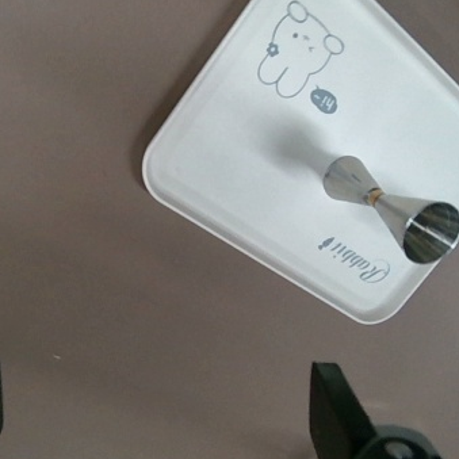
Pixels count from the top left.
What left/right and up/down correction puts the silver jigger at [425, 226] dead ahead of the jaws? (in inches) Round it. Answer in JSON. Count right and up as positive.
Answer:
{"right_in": 7, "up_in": 1}
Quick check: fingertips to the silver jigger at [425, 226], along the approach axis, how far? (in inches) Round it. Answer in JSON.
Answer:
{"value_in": 8}
